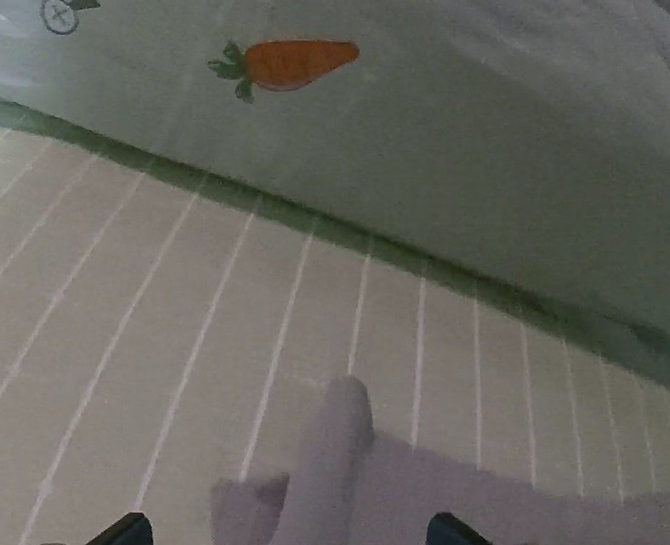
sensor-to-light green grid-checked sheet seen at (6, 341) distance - 9 inches.
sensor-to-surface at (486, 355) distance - 13 inches.
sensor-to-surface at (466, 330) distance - 13 inches.
